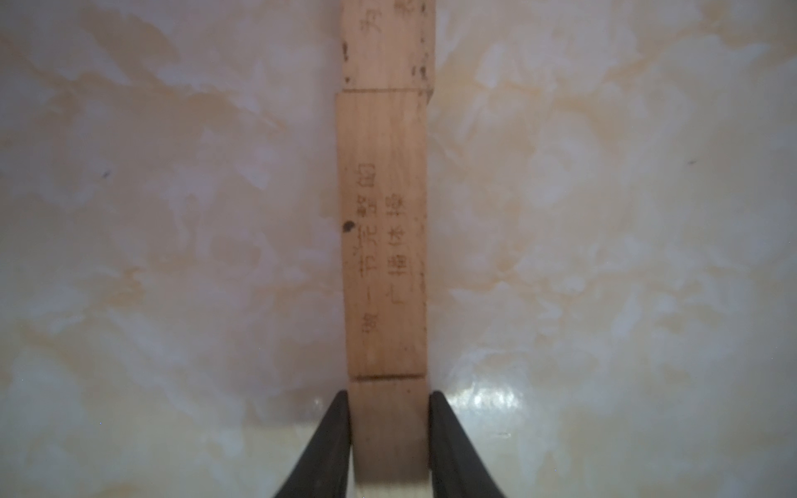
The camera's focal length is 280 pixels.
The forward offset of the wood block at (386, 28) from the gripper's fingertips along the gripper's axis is 1.9 centimeters.
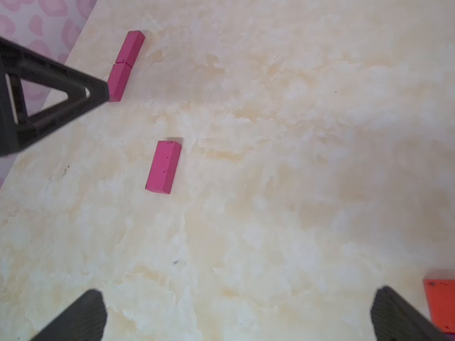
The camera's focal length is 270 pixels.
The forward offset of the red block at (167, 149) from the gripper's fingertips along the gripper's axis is 24.2 centimeters.
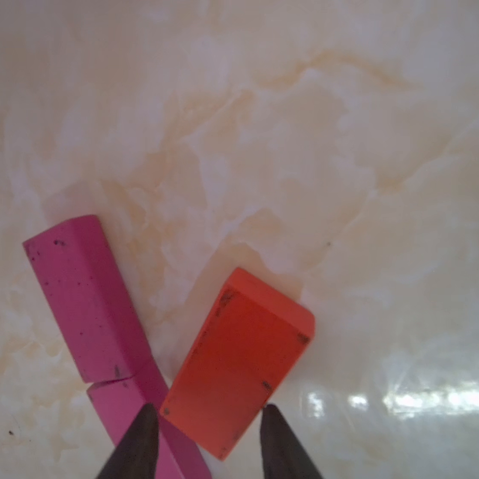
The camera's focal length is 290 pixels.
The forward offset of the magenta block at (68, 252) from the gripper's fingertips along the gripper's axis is 3.2 centimeters.
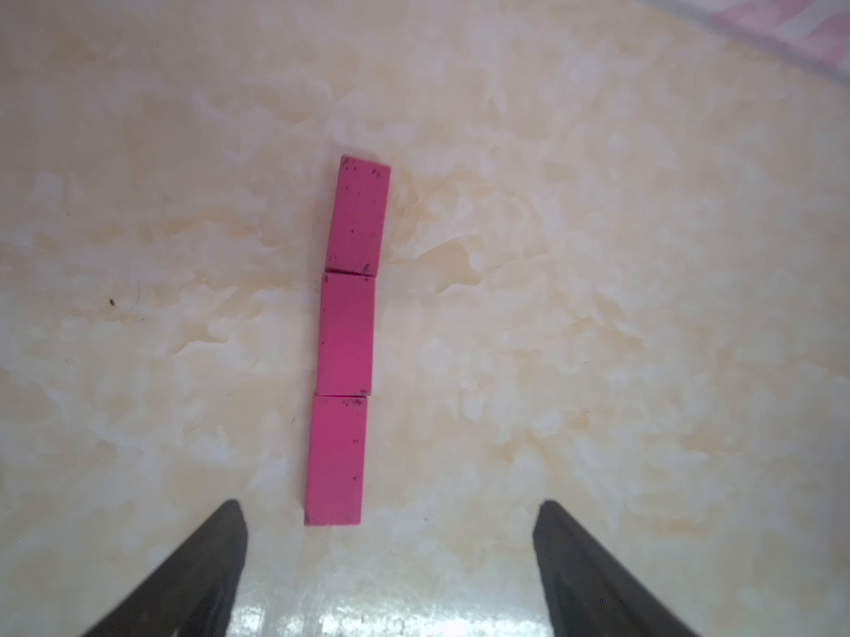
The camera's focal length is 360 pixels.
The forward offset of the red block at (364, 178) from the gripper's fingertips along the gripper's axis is 14.4 centimeters.
